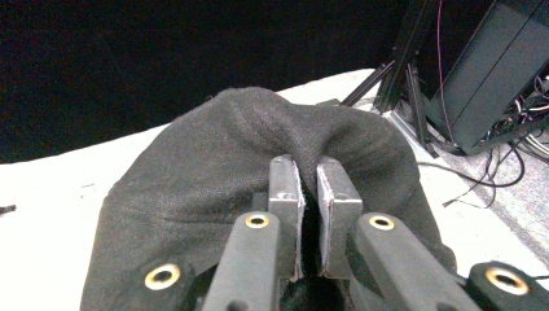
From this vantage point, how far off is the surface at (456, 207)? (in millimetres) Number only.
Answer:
1127
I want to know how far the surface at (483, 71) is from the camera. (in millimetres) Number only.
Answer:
1052
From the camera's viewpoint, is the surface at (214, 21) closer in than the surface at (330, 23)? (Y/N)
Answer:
Y.
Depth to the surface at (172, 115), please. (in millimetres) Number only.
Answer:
1164
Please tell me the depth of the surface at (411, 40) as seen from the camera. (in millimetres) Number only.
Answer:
1153
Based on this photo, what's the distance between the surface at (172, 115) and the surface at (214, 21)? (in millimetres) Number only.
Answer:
428
